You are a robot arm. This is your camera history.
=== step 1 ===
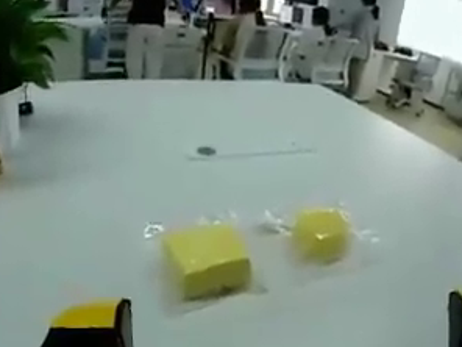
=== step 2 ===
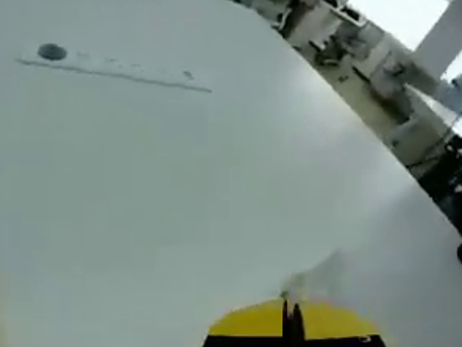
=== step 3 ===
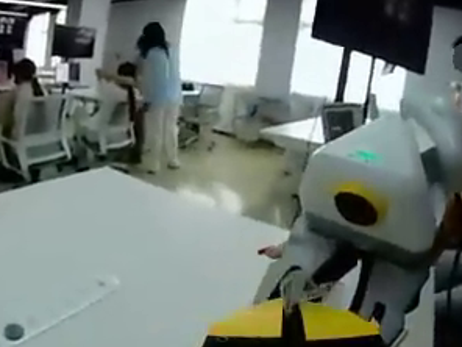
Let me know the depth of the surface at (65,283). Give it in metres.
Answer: Approximately 0.577 m
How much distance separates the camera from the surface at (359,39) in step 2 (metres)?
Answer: Approximately 4.208 m
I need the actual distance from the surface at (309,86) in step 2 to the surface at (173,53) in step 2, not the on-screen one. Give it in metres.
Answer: Approximately 0.366 m
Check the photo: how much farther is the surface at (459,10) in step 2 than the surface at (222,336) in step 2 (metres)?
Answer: Approximately 3.530 m
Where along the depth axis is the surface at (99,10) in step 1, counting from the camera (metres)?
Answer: Approximately 4.749 m
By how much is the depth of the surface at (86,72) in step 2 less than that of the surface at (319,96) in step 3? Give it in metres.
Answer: 4.448 m
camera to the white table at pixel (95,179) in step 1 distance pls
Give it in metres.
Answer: Approximately 0.550 m
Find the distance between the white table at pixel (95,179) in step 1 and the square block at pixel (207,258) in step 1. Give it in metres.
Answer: Approximately 0.293 m
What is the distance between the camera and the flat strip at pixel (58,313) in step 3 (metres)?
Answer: Approximately 0.496 m
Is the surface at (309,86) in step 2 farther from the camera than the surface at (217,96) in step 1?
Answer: No
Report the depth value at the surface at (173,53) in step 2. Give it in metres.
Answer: Approximately 0.525 m
